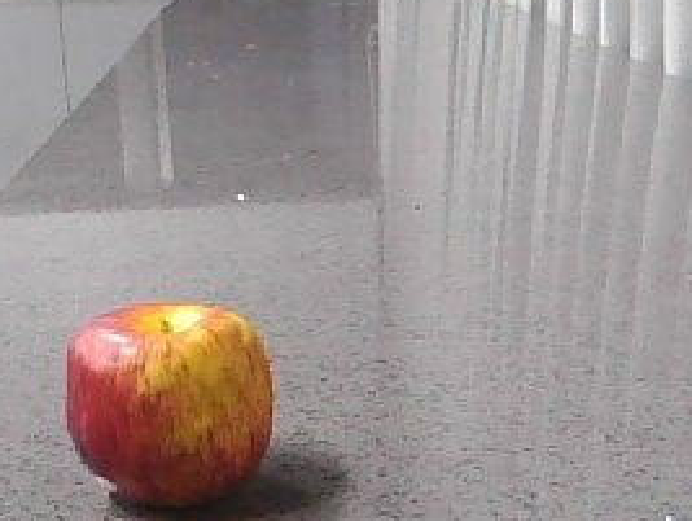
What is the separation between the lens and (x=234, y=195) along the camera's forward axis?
3.042 feet

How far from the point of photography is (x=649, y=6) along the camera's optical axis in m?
1.558

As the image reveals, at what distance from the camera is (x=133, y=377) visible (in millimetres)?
414

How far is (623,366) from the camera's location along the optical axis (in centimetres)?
56.6

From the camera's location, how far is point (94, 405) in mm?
420

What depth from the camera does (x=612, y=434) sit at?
49.4cm

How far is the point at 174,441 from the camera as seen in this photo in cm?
41.5

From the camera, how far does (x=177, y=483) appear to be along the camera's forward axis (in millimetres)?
420

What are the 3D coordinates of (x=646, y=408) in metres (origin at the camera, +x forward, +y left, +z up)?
(0.519, -0.122, -0.060)

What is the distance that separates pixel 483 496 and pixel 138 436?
0.122m

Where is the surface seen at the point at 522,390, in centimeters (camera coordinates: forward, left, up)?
(54.1, -7.5, -5.5)

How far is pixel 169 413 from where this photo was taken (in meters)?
0.414

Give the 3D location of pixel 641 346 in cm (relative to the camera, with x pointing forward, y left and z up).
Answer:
(59.1, -13.6, -4.0)

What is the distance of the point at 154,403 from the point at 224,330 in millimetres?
37

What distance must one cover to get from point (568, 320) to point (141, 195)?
0.406 m
